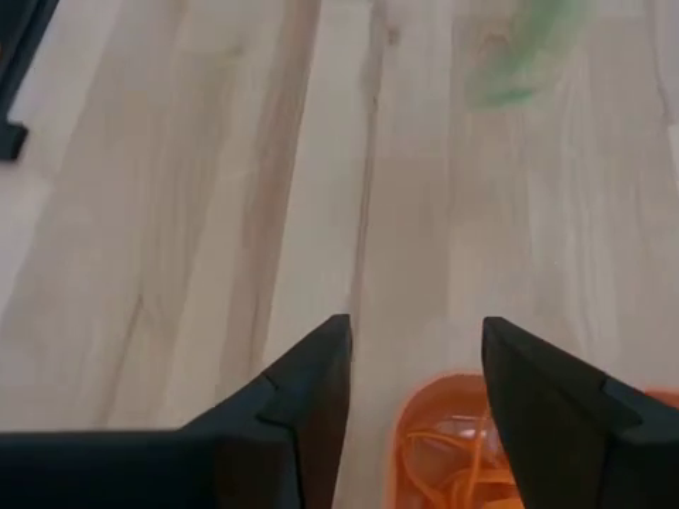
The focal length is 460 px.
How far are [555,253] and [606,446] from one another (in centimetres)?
21.3

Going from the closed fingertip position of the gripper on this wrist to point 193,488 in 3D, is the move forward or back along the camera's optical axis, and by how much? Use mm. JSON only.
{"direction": "back", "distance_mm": 71}

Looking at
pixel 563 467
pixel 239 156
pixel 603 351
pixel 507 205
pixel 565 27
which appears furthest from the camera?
pixel 565 27

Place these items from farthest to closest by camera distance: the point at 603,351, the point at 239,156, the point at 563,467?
1. the point at 239,156
2. the point at 603,351
3. the point at 563,467

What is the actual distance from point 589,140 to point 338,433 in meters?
0.266

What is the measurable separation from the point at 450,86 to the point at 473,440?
21.7 centimetres

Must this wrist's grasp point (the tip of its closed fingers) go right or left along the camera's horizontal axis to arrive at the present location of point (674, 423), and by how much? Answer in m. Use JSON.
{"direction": "right", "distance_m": 0.026}

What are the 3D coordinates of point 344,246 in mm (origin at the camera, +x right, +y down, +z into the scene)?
(3, -4, 258)

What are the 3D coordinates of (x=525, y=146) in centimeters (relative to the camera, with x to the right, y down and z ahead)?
(11.6, -6.7, 27.7)

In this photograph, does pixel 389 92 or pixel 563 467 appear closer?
pixel 563 467

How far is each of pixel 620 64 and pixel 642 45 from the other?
0.087 ft

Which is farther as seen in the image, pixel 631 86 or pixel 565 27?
pixel 565 27

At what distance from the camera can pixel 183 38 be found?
12.63 inches

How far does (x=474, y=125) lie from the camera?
285 mm

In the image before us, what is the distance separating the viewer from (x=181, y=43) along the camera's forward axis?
319mm

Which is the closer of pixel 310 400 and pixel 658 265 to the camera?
pixel 310 400

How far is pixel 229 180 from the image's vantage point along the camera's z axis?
0.277m

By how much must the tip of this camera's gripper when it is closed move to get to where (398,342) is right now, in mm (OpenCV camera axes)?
(12, 27, 129)

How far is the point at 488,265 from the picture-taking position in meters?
0.250

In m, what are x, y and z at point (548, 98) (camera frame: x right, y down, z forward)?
(0.137, -0.103, 0.290)

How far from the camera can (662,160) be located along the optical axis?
10.60 inches

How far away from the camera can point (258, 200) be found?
0.271 meters

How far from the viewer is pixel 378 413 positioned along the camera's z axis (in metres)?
0.224

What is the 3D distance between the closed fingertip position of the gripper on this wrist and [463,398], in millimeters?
116

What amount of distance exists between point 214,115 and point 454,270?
178 millimetres

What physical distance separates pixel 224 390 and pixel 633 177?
0.869ft

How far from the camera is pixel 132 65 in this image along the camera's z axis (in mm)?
313
